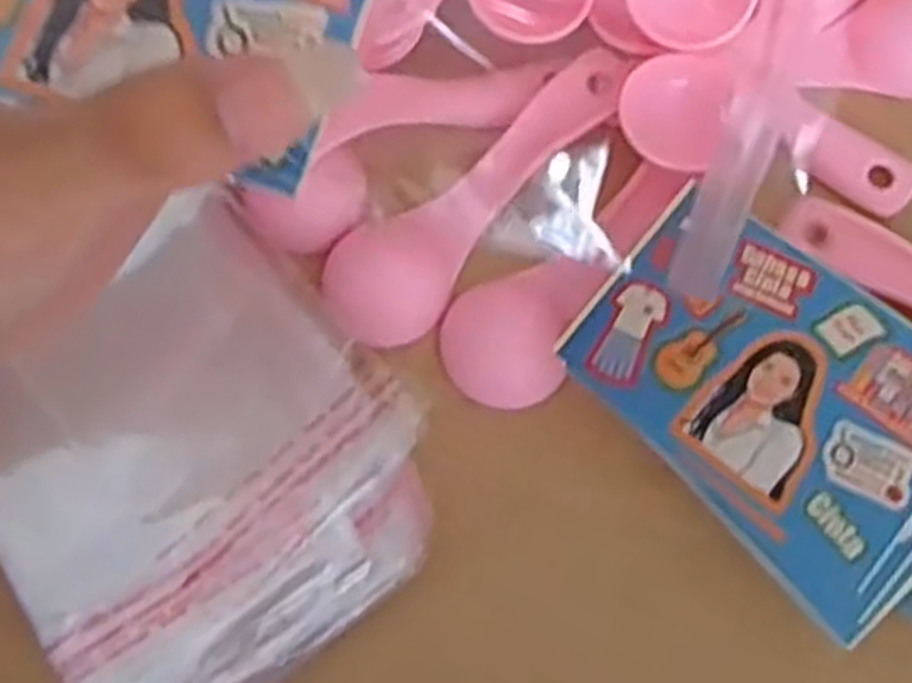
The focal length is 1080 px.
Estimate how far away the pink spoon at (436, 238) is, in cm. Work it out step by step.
Edge pixels: (325, 302), (631, 66)
True span parallel to the image plane ≈ 11.0 cm
Span in pixels = sqrt((631 - 325)^2 + (302 - 66)^2) = 386 px
Depth = focal length * true span / span in pixels = 1080 * 11.0 / 386 = 30.8 cm
